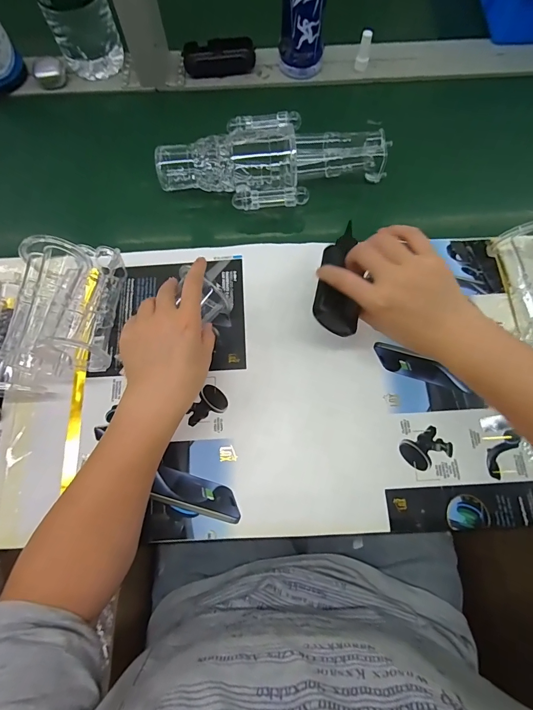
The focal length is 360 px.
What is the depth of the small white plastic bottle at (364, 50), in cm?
56.2
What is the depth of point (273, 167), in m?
0.449
